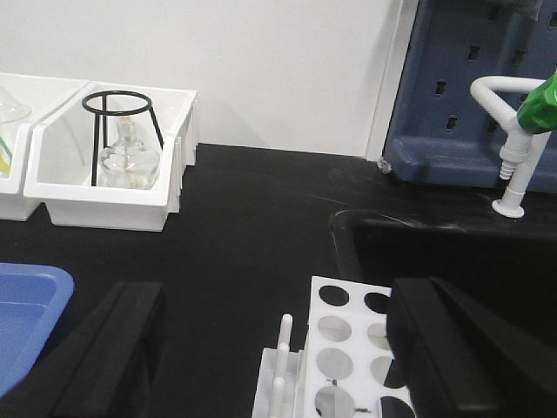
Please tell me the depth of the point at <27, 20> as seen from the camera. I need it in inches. 25.7 in
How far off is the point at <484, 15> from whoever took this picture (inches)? 24.1 in
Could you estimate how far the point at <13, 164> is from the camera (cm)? 47.4 cm
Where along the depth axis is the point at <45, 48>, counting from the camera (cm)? 67.5 cm
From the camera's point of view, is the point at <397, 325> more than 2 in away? yes
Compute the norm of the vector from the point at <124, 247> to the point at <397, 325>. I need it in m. 0.433 m
